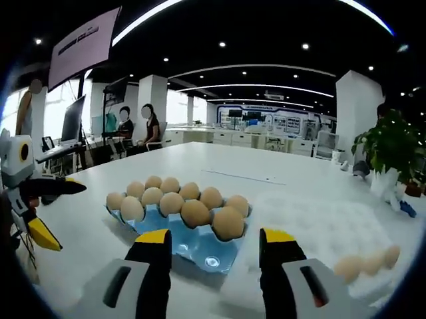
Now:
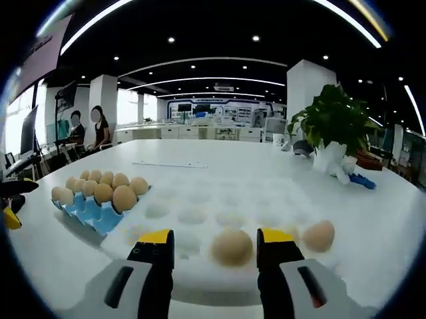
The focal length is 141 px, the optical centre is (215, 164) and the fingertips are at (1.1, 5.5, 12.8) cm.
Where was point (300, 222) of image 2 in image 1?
[380, 248]
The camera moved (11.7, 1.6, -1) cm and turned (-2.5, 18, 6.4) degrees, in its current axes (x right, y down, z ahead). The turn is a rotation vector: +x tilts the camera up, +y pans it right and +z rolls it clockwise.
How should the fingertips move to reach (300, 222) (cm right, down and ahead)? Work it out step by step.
In image 1: (380, 248)
Lens distortion: too large to triangulate
Depth by eye ~ 15.8 cm
Right of the camera ~ 11.9 cm
Down from the camera ~ 8.0 cm
Offset = (right, down, depth) - fingertips = (11.9, 8.0, 15.8) - (1.1, 5.5, 12.8) = (10.8, 2.5, 3.0) cm
Would closing now pinch that exact spot? no
